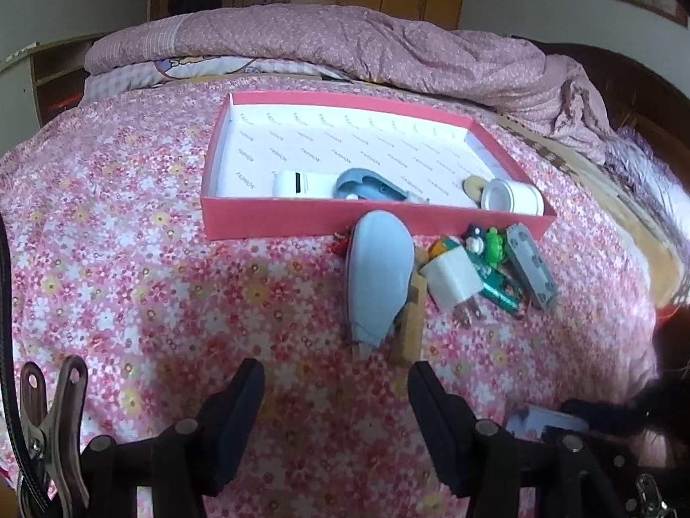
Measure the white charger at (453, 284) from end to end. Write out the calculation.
Real span ~ 2.9 cm
Endpoints: (439, 255), (463, 303)
Span in pixels = sqrt((463 - 439)**2 + (303 - 255)**2) = 54 px
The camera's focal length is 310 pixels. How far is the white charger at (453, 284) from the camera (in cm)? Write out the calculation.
Distance = focal length * real span / span in pixels = 310 * 2.9 / 54 = 16.6 cm
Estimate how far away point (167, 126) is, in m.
0.255
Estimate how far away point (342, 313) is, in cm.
16.2
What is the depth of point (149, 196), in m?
0.195
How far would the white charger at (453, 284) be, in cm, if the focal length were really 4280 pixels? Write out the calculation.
Distance = focal length * real span / span in pixels = 4280 * 2.9 / 54 = 229.9 cm
